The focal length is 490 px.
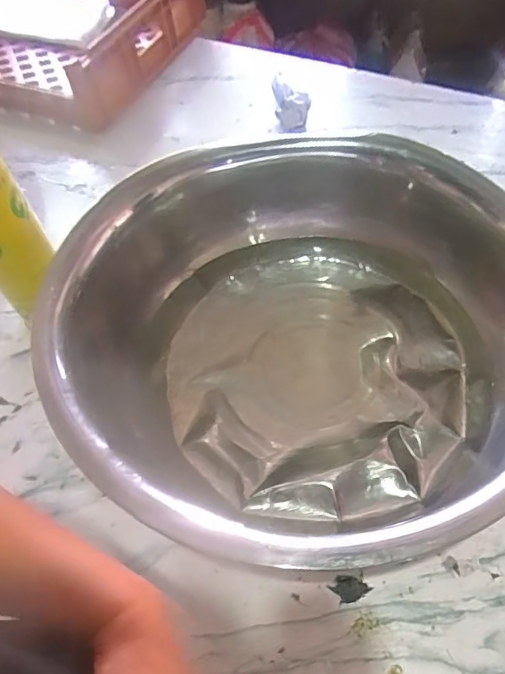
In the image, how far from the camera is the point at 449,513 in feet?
1.279

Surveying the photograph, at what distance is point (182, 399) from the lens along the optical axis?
626mm

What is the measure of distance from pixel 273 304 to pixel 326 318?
79 millimetres

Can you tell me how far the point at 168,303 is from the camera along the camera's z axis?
28.70 inches

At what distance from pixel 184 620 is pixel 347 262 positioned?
1.690ft

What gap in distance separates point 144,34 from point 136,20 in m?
0.027

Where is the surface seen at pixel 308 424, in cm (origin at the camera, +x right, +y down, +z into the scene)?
(7.2, 10.8, 59.4)

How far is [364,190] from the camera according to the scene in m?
0.698

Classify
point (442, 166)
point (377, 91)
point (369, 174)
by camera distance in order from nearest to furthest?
1. point (442, 166)
2. point (369, 174)
3. point (377, 91)

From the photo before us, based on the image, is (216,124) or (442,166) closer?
(442,166)

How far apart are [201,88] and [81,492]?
37.25 inches

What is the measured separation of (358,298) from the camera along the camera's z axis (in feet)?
2.316

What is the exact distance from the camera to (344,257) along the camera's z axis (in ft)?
2.428

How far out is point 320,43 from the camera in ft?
8.103

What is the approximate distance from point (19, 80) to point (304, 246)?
85.0 centimetres

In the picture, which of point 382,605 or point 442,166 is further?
point 442,166

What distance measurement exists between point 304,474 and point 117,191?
40.3 cm

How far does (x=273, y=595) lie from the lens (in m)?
0.494

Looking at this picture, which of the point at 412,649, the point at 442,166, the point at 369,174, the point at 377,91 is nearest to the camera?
the point at 412,649

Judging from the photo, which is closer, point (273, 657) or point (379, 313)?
point (273, 657)

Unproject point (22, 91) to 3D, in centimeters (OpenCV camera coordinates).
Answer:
(-48.7, -52.6, 123.5)

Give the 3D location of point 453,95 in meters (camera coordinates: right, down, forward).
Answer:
(0.458, -0.535, 1.114)

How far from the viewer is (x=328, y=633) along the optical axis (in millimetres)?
468
